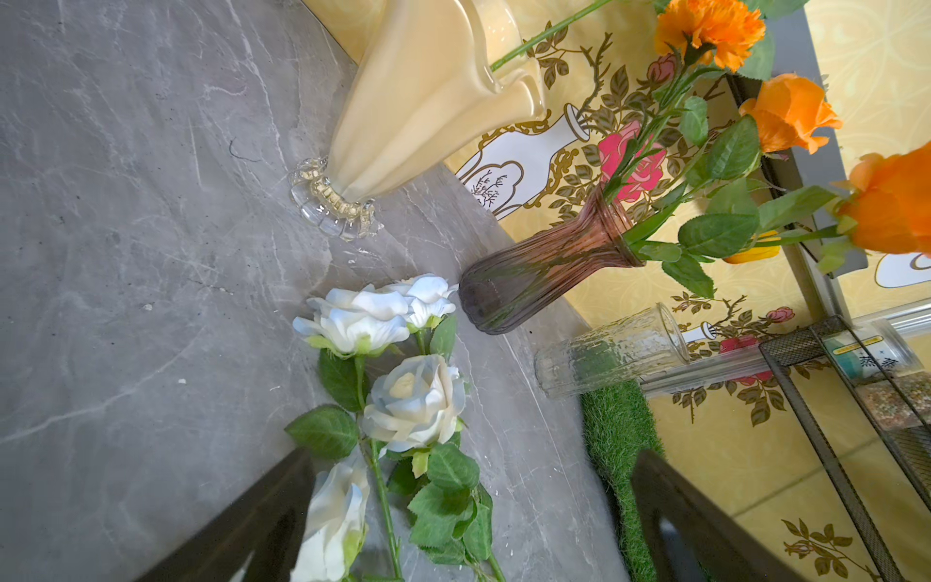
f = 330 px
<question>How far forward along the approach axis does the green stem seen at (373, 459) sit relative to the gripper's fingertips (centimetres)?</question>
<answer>For the fingertips to be even with the green stem seen at (373, 459), the arm must advance 11 cm.</answer>
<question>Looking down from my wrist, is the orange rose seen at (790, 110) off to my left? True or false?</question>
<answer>False</answer>
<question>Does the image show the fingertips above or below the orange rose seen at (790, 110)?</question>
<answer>The fingertips appear below the orange rose seen at (790, 110) in the image.</answer>
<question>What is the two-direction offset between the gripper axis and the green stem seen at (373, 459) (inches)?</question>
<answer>The alignment correction needed for the green stem seen at (373, 459) in the tool frame is 3 in to the left and 6 in down.</answer>
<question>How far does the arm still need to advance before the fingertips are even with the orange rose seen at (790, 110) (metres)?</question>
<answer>Only counting the approach direction, the orange rose seen at (790, 110) is forward of the fingertip plane by 0.26 m.</answer>
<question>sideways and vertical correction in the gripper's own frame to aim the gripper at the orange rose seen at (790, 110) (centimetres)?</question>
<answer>Aligning the claw with the orange rose seen at (790, 110) in the gripper frame takes 29 cm to the right and 9 cm up.</answer>
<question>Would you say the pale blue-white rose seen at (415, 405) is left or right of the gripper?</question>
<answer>The pale blue-white rose seen at (415, 405) lies to the gripper's left.</answer>
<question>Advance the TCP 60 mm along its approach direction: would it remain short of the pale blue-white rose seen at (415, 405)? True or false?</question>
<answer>True</answer>
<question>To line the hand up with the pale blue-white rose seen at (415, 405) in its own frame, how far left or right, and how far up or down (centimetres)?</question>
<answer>The alignment correction needed for the pale blue-white rose seen at (415, 405) in gripper coordinates is 4 cm to the left and 9 cm down.</answer>
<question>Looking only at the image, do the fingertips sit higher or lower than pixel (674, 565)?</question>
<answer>In the image, the fingertips appear higher than pixel (674, 565).</answer>
